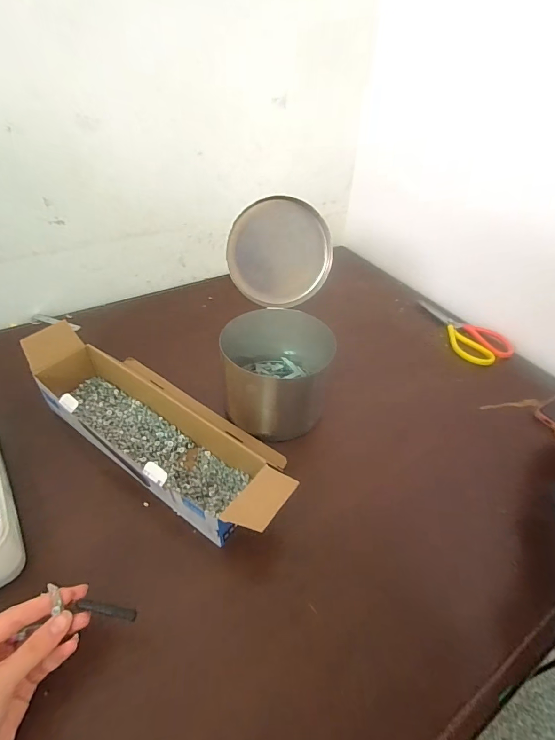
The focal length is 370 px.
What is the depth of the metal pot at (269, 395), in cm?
54.4
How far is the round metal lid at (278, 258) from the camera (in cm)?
53.5
